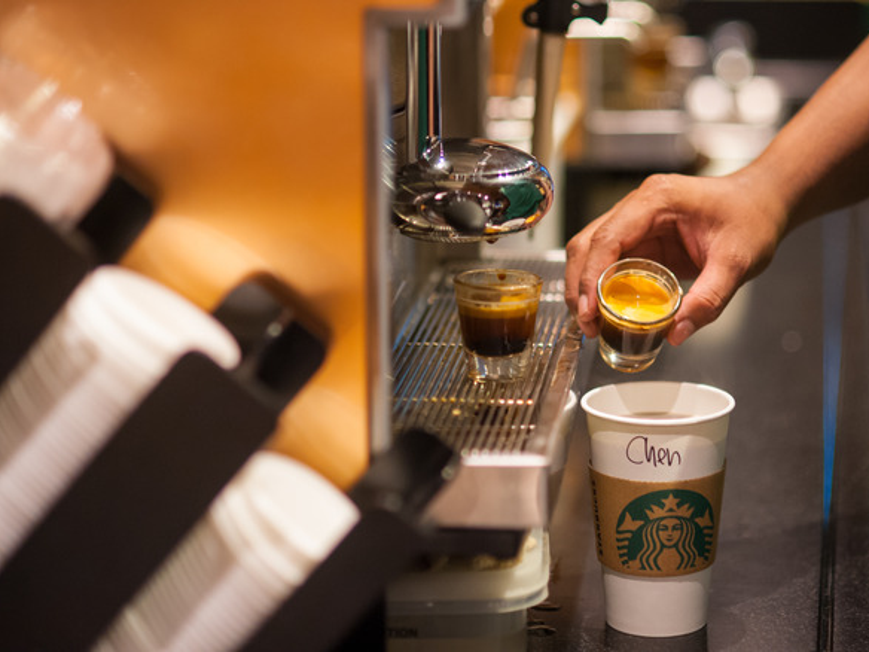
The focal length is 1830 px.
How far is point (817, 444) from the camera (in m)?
1.34
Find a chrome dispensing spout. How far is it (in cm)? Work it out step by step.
Location: (459, 168)
Edges: (408, 32), (497, 237)
Span in the image = √((497 - 408)² + (237 - 32)²) = 223 px
Real span ≈ 12.8 cm
Depth = focal length · real span / span in the image = 1830 · 12.8 / 223 = 105.0 cm
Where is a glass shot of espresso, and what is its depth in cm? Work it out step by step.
Location: (636, 311)
Edges: (625, 371), (645, 259)
Span in the image = √((645 - 625)² + (371 - 259)²) = 114 px
Real span ≈ 6.9 cm
Depth = focal length · real span / span in the image = 1830 · 6.9 / 114 = 110.8 cm
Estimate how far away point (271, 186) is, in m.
0.89
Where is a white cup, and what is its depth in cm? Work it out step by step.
Location: (658, 500)
Edges: (655, 634), (658, 381)
Span in the image = √((658 - 655)² + (634 - 381)²) = 253 px
Real span ≈ 13.9 cm
Depth = focal length · real span / span in the image = 1830 · 13.9 / 253 = 100.5 cm
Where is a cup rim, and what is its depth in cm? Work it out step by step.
Location: (655, 420)
Edges: (581, 404), (735, 405)
Span in the image = √((735 - 581)² + (405 - 404)²) = 154 px
Real span ≈ 8.6 cm
Depth = focal length · real span / span in the image = 1830 · 8.6 / 154 = 102.2 cm
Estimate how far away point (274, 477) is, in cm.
86.8
